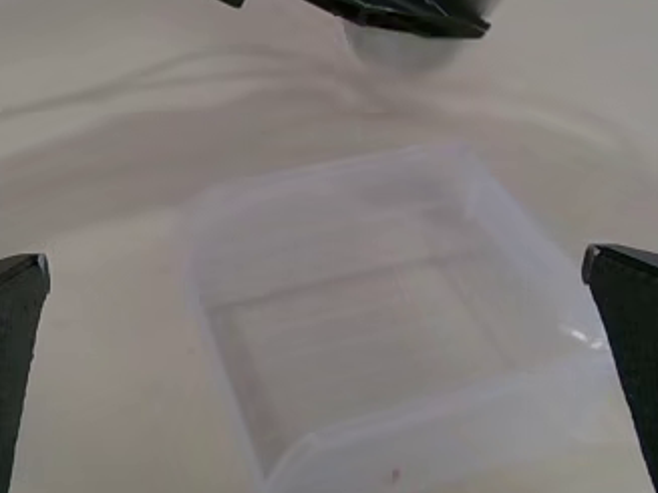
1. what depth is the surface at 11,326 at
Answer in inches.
3.4 inches
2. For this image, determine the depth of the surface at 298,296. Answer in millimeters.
268 millimeters
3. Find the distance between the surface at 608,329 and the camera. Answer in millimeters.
102 millimeters
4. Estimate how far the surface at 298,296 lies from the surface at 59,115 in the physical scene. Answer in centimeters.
15.1 centimeters
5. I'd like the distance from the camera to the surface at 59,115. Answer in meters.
0.341 meters
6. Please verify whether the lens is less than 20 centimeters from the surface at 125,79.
No
